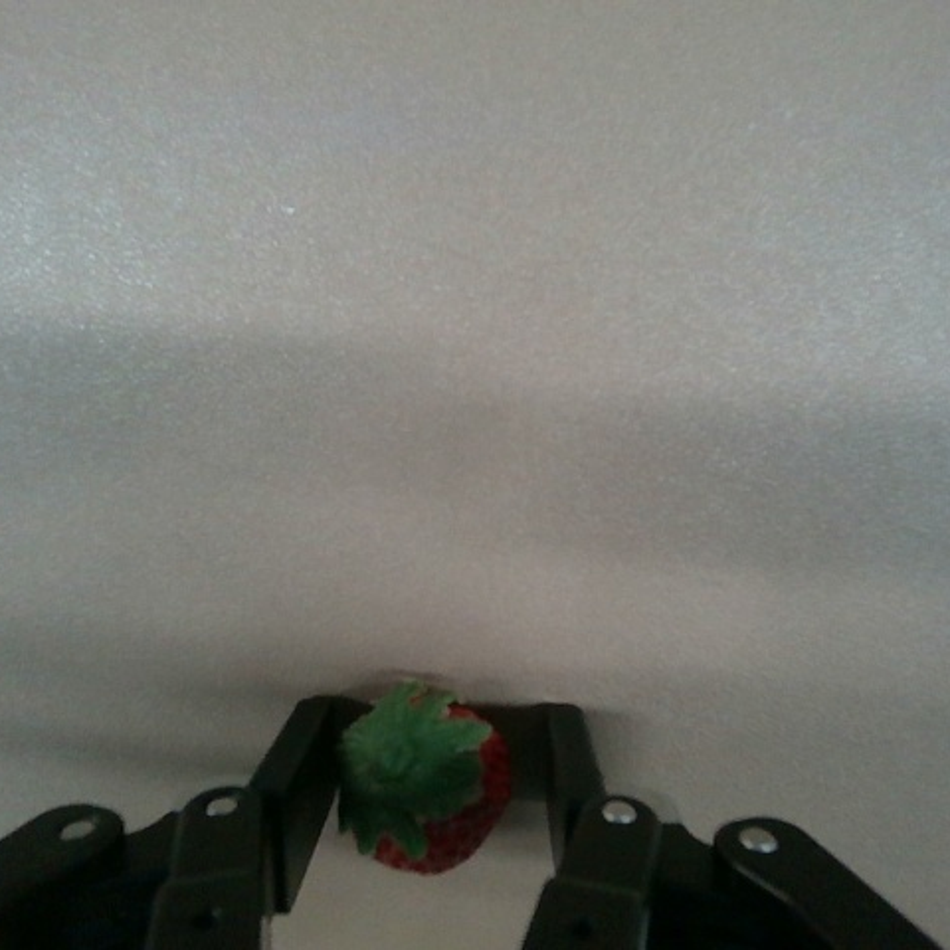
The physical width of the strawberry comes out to 3.2 cm.
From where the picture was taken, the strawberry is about 13.5 cm away.
